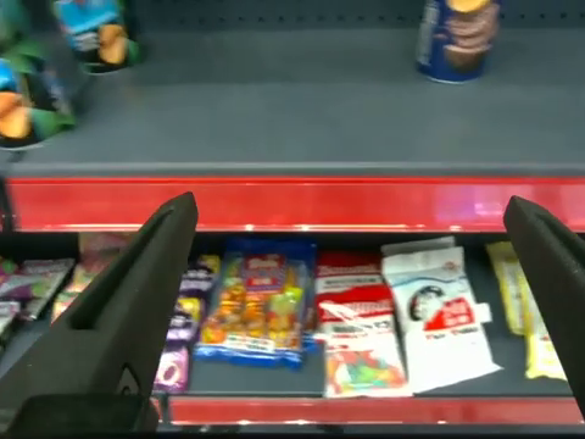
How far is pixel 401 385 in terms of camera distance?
1.891ft

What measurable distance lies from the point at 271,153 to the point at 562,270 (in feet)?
0.791

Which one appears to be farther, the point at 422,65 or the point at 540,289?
the point at 422,65

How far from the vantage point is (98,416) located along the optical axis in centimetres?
6.2

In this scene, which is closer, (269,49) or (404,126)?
(404,126)

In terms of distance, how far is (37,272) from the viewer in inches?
30.25

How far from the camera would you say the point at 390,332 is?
0.603m

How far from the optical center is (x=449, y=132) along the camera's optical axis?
1.040 feet

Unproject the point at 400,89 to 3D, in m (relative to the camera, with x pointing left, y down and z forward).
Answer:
(-0.103, -0.123, 0.375)

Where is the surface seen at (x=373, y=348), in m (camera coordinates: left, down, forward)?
(-0.123, 0.195, 0.597)

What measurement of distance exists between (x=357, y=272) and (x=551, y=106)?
42.2 centimetres

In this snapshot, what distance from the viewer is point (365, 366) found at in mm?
588

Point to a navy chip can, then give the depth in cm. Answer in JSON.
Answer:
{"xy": [456, 35], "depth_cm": 35.2}

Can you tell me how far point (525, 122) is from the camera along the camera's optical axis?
320 mm

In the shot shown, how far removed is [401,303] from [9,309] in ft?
2.094

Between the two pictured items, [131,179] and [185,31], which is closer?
[131,179]

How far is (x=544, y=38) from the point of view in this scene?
45.1cm

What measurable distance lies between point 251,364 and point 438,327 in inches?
11.43
